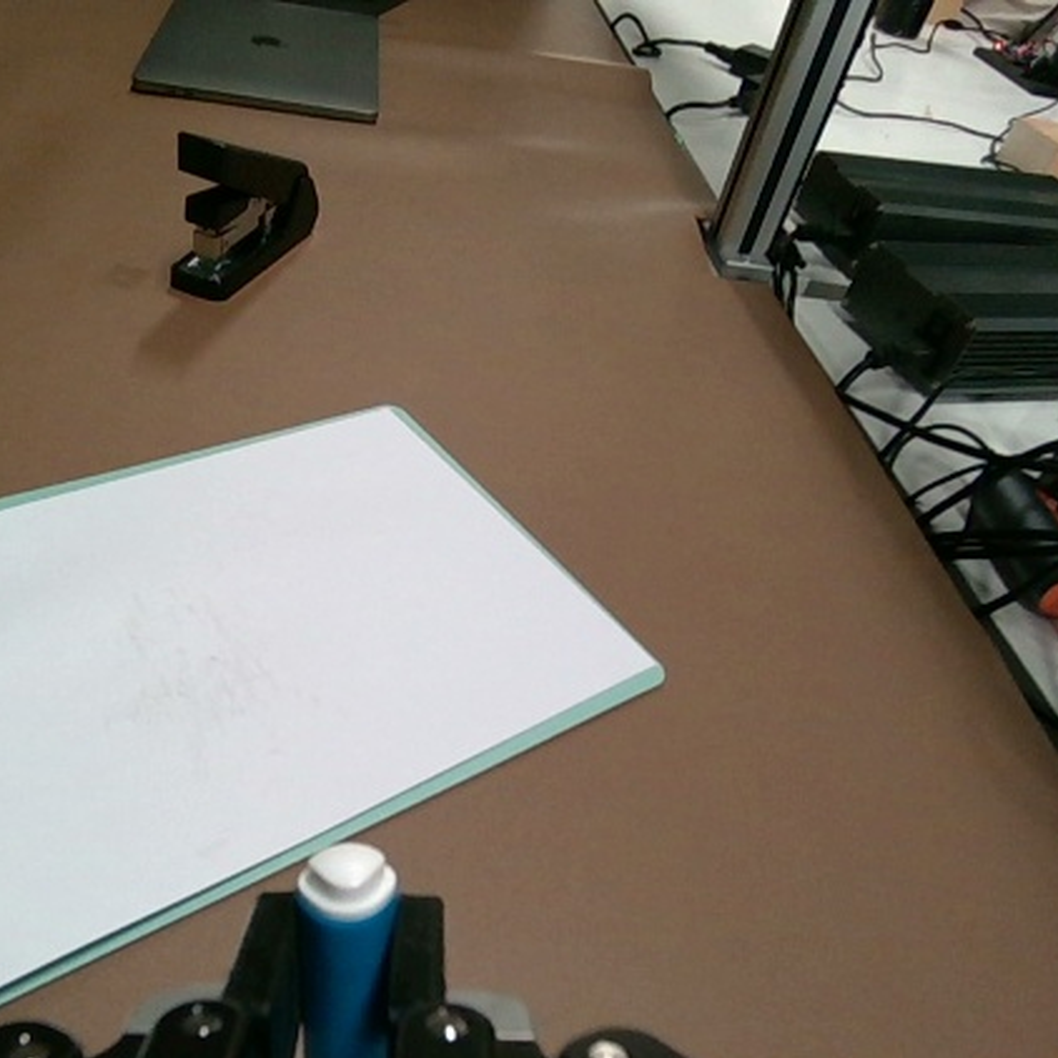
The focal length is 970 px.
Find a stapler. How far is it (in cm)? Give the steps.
Location: (251, 214)
Edge pixels: (242, 286), (249, 148)
Apparent size = √((249 - 242)² + (286 - 148)²) = 138 px
Actual size ≈ 8.0 cm
Distance = focal length · actual size / apparent size = 970 · 8.0 / 138 = 56.2 cm
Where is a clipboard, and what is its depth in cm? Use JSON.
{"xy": [101, 700], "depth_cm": 36.2}
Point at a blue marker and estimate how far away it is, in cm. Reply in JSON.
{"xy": [347, 896], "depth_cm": 14.3}
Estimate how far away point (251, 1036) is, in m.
0.121
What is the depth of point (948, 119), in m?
1.221
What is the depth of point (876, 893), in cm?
35.6
